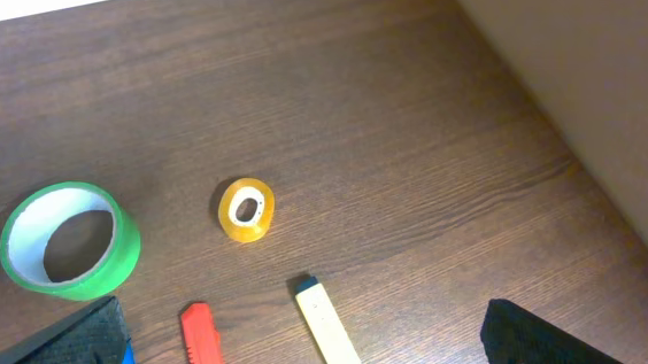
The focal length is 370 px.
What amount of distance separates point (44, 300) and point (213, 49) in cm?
31.1

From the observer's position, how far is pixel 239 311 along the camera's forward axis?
0.324 meters

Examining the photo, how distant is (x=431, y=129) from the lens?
1.435 ft

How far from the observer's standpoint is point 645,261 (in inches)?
15.99

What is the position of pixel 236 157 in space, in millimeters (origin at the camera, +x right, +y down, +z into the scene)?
(-92, -25, 385)

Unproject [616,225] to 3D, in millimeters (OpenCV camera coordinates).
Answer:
(319, 48, 419)

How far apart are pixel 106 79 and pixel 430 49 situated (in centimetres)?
39.6

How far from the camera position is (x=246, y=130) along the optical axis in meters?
0.400

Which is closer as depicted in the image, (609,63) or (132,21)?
(609,63)

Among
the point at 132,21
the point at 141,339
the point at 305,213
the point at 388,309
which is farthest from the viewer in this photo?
the point at 132,21

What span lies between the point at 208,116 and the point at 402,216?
0.762 feet

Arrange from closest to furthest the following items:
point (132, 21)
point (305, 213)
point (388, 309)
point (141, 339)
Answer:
1. point (141, 339)
2. point (388, 309)
3. point (305, 213)
4. point (132, 21)

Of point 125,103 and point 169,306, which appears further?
point 125,103

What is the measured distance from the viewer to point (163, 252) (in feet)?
1.098

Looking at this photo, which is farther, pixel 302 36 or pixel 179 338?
pixel 302 36

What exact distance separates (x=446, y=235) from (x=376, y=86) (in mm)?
193

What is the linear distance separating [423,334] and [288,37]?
14.50 inches

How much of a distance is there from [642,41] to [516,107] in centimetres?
13.3

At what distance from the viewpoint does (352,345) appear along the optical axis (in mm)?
328

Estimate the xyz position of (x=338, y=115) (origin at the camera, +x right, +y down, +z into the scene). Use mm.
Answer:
(16, -76, 426)

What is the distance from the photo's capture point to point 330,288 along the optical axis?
0.344 meters

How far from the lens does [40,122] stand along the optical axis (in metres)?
0.369

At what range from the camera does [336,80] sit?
0.447 meters
